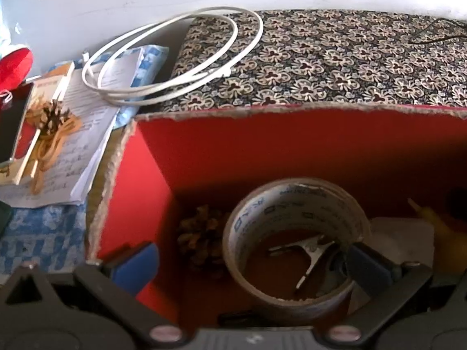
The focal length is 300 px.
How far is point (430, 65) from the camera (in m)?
0.375
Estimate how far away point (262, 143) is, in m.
0.175
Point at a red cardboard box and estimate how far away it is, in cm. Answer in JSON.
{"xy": [329, 153], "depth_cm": 18.0}
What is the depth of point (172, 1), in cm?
46.9
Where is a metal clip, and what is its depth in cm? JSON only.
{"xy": [313, 252], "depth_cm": 22.0}
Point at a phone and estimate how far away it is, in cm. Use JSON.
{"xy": [6, 128], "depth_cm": 33.0}
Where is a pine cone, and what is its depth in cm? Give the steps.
Position in the image: (202, 239)
Edges: (198, 269), (205, 204)
Size in the image = √((205 − 198)² + (269 − 204)²) = 65 px
Real size ≈ 5.0 cm
Distance from the camera = focal length × real size ÷ size in the image = 300 × 5.0 ÷ 65 = 23.1 cm
